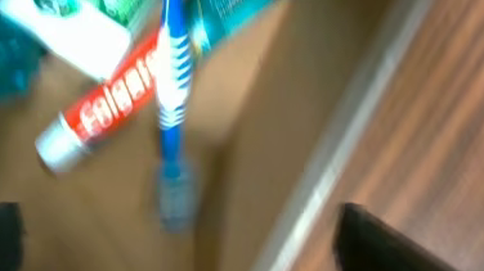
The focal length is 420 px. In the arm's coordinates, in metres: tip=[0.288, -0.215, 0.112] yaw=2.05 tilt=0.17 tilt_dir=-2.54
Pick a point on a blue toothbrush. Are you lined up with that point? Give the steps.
Blue toothbrush: pixel (175, 86)
Going straight down, the gripper lands at: (183, 92)
Gap right in the picture ≈ -0.003 m
Gap up in the picture ≈ 0.004 m
Picture right, in the arm's axes = (cos(yaw), sin(yaw)) = (cos(2.05), sin(2.05)) = (-0.461, 0.887)
Picture up, in the arm's axes = (-sin(yaw), cos(yaw)) = (-0.887, -0.461)
Move = gap right · picture right + gap up · picture up = -0.003 · (-0.461, 0.887) + 0.004 · (-0.887, -0.461) = (-0.002, -0.005) m
New position = tip + move = (0.288, -0.215) + (-0.002, -0.005) = (0.286, -0.220) m
Distance to move = √((-0.002)² + (-0.005)²) = 0.005 m
Lined up (within 0.02 m)? 0.005 < 0.02, so yes
